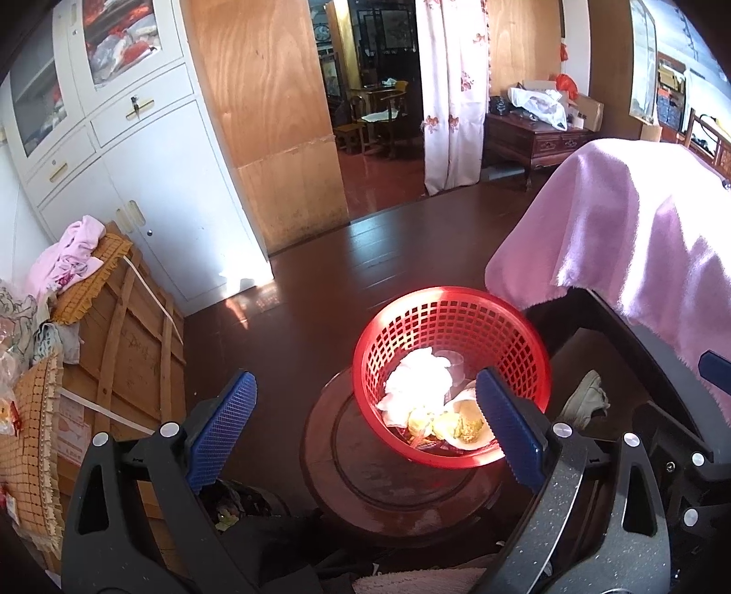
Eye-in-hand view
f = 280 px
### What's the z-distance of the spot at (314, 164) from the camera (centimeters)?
133.3 centimeters

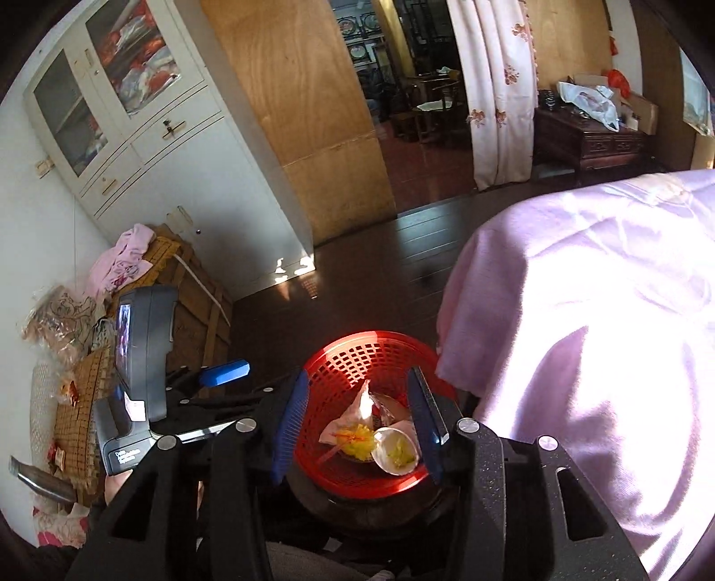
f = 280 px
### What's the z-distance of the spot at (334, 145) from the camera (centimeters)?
123.3 centimeters

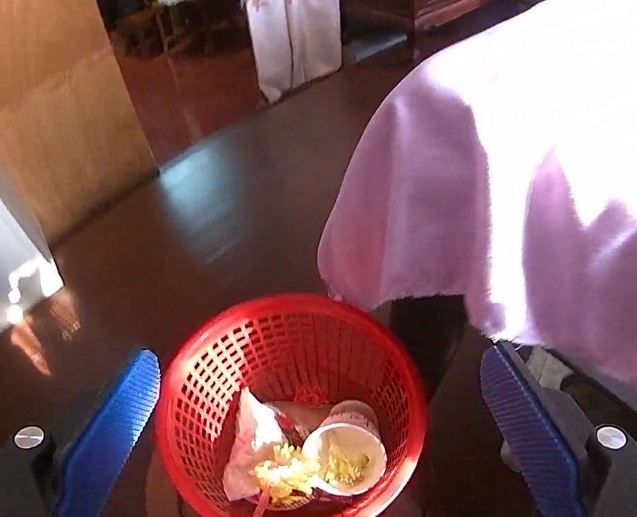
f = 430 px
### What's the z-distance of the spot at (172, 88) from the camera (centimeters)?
207.5 centimeters

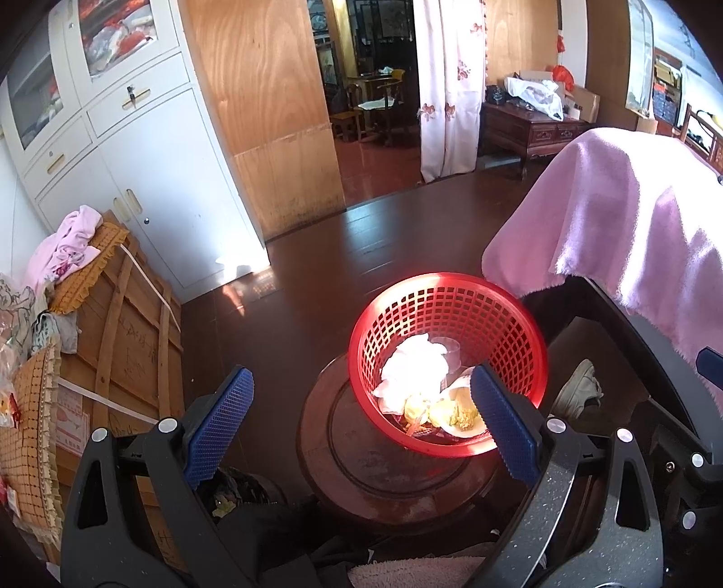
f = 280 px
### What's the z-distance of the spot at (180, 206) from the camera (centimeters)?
83.4 centimeters

